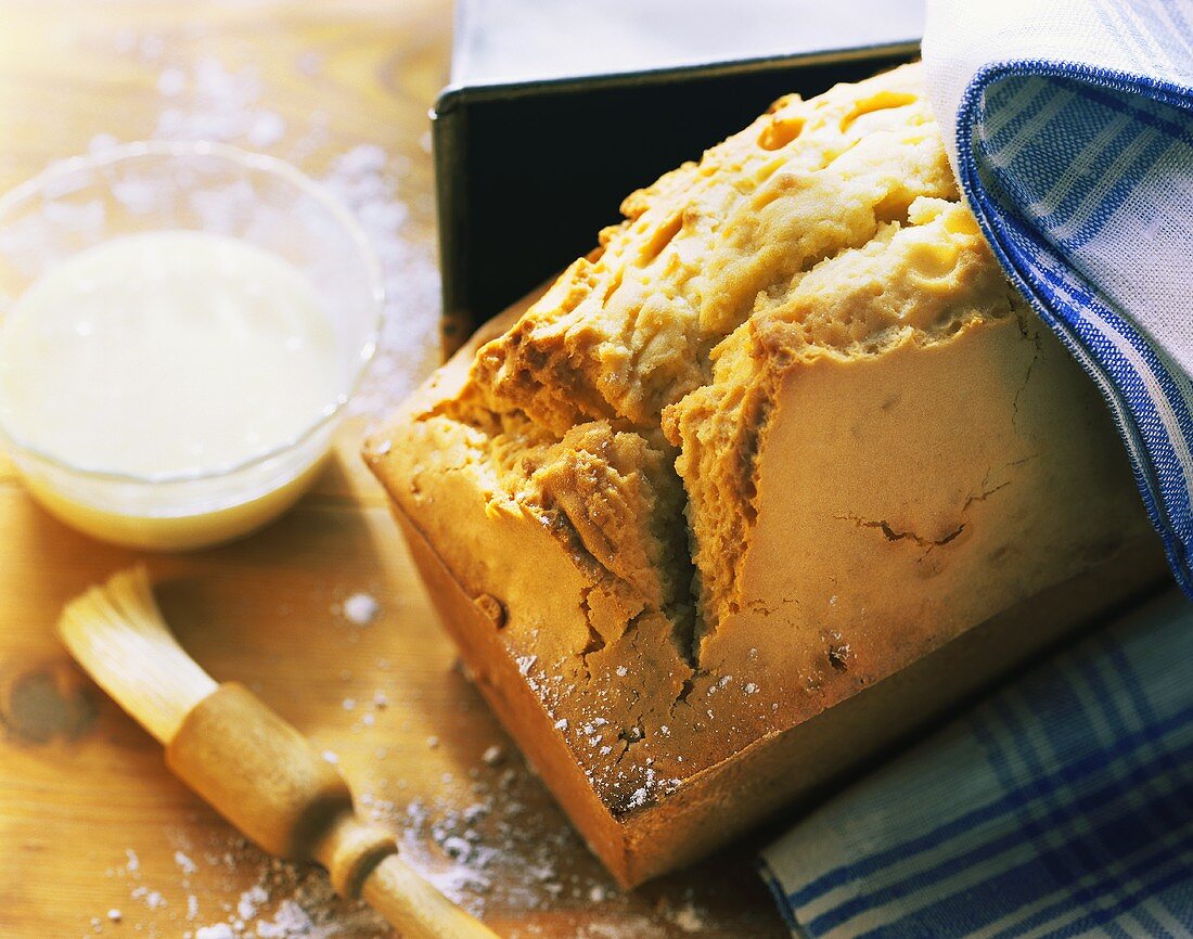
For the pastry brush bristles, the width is 25 mm.
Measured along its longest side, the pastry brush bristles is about 45 mm.
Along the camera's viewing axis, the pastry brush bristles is 549 mm out.
